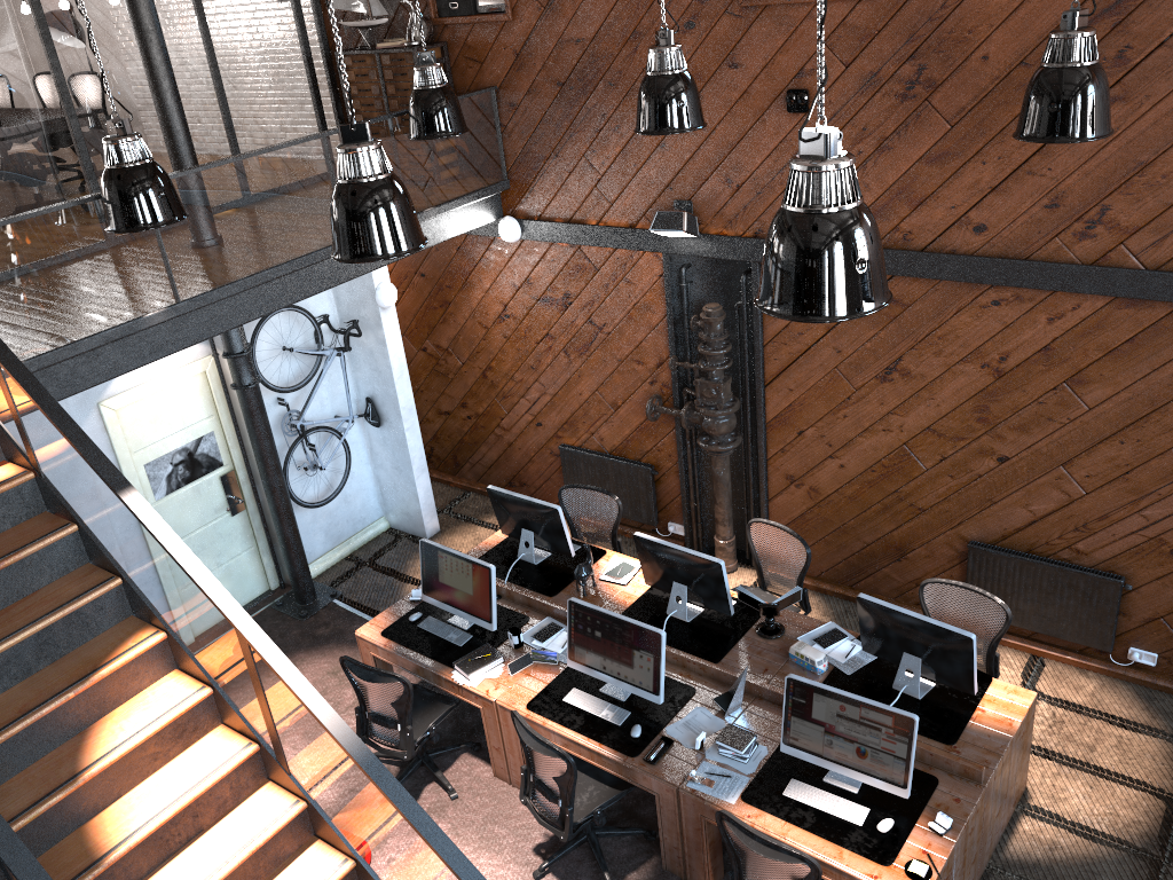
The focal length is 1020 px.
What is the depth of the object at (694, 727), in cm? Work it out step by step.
Edge pixels: (664, 731), (725, 723)
Real span ≈ 36.3 cm
Apparent span = √((725 − 664)² + (731 − 723)²) = 62 px
Distance from the camera = focal length × real span / apparent span = 1020 × 36.3 / 62 = 597.2 cm
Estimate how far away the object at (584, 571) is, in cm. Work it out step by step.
Edge pixels: (584, 543), (592, 595)
Real span ≈ 38.0 cm
Apparent span = √((592 − 584)² + (595 − 543)²) = 53 px
Distance from the camera = focal length × real span / apparent span = 1020 × 38.0 / 53 = 731.3 cm
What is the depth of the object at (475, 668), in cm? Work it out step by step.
Edge pixels: (454, 681), (501, 653)
Real span ≈ 35.7 cm
Apparent span = √((501 − 454)² + (681 − 653)²) = 55 px
Distance from the camera = focal length × real span / apparent span = 1020 × 35.7 / 55 = 662.1 cm
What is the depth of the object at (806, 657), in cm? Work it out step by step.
Edge pixels: (790, 647), (828, 666)
Real span ≈ 27.0 cm
Apparent span = √((828 − 790)² + (666 − 647)²) = 42 px
Distance from the camera = focal length × real span / apparent span = 1020 × 27.0 / 42 = 655.7 cm
